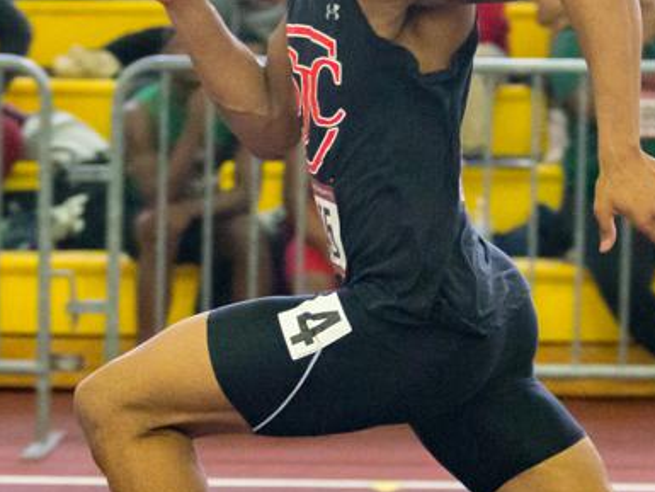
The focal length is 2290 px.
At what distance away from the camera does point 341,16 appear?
4.25 metres

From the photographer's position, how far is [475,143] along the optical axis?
9841 mm

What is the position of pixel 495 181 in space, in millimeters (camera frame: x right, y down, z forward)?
(735, -283, 9993)

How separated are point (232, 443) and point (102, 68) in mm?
2555

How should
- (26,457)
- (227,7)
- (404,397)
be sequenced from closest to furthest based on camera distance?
(404,397) < (26,457) < (227,7)

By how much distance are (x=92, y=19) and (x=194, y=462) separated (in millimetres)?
7730

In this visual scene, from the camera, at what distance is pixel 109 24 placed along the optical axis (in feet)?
38.9

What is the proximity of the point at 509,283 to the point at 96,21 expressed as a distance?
7704 millimetres

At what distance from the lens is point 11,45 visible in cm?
1072

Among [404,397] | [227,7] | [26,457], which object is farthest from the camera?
[227,7]

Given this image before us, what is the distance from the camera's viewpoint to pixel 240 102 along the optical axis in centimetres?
480

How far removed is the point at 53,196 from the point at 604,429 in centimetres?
260

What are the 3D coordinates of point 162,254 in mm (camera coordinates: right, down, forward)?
(-652, 35, 9182)

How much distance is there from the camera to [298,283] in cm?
919

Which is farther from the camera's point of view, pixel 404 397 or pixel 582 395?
pixel 582 395

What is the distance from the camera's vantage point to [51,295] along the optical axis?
9.71 m

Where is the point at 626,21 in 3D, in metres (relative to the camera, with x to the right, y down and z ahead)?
(0.52, -0.39, 3.96)

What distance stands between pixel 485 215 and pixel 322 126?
5.13m

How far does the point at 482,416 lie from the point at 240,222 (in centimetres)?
528

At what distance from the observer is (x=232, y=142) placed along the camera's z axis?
975cm

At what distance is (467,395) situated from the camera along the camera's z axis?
4324mm

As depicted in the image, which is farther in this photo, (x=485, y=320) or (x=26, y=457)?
(x=26, y=457)
